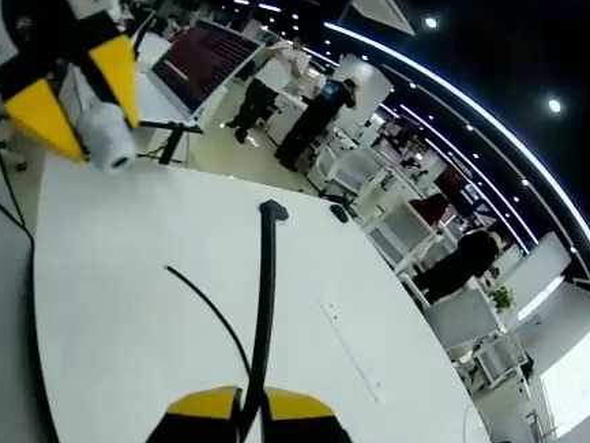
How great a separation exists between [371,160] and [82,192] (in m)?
3.061

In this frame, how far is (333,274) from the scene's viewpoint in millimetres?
805

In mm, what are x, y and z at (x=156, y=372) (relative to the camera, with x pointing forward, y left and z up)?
(301, 176, -193)

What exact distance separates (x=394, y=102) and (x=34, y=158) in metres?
6.425

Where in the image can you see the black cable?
(263,299)

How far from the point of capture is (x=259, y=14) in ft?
16.816

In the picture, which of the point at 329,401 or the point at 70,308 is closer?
the point at 70,308

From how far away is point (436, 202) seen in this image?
7.811 feet

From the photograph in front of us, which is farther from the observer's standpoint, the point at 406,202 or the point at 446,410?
the point at 406,202

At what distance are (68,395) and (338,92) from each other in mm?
3979

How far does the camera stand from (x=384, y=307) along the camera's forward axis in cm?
86.8

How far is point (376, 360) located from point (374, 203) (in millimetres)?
5045

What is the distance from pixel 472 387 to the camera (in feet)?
8.292

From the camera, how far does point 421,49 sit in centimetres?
382.0

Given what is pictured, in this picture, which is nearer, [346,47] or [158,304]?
[158,304]

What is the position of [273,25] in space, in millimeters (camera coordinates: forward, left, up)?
(5367, 300, 4449)

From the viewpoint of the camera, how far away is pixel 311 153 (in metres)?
4.162

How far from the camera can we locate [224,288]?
50.2 centimetres
